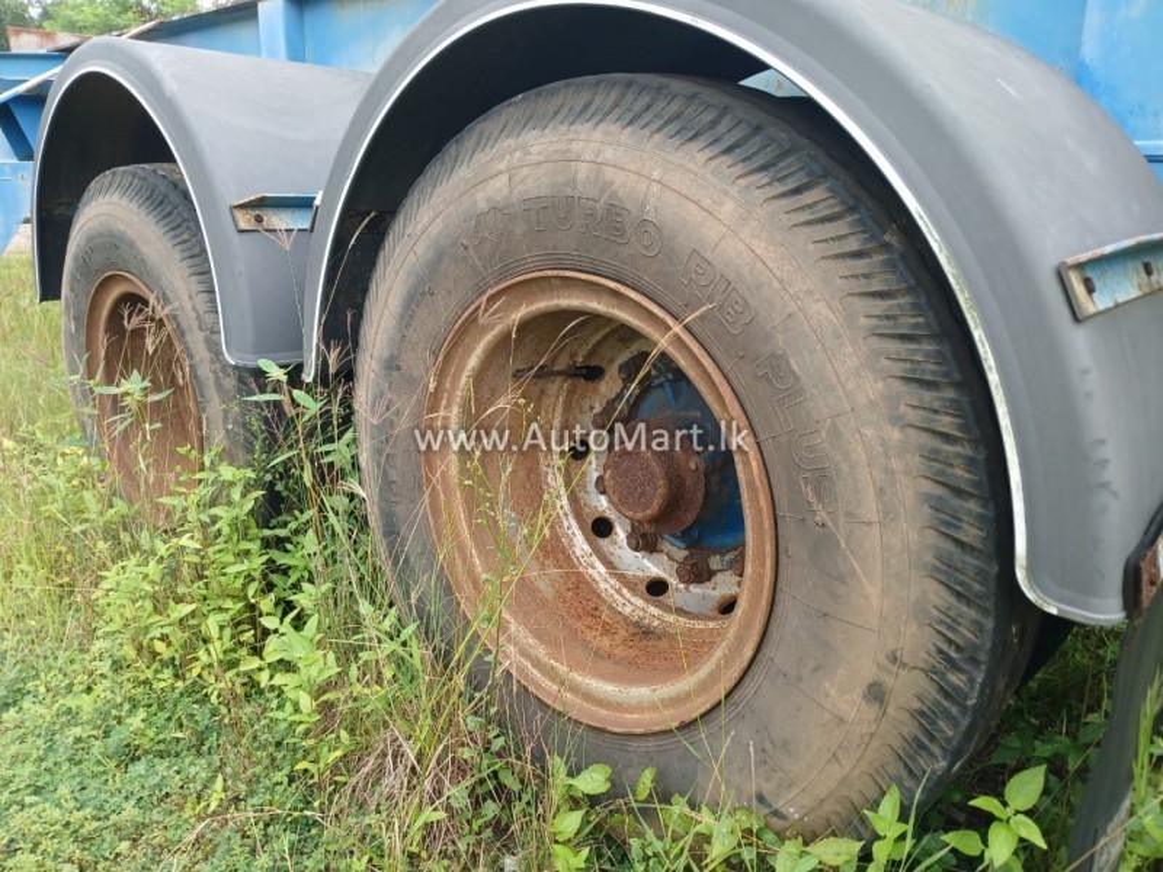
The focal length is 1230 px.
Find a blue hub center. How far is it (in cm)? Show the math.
Location: (713, 452)
Edges: (660, 358), (731, 550)
Size in pixels = √((731 − 660)² + (550 − 358)²) = 205 px
Physical size ≈ 30.0 cm
Distance = focal length × physical size / size in pixels = 1230 × 30.0 / 205 = 180.0 cm
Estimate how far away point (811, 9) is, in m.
1.30
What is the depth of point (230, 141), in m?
1.96
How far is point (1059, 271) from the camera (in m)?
1.22
